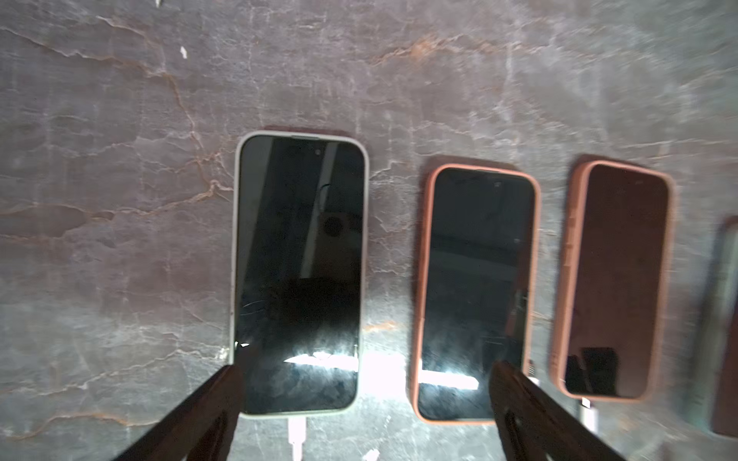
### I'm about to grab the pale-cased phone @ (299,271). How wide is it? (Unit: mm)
72

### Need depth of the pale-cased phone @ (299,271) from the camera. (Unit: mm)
150

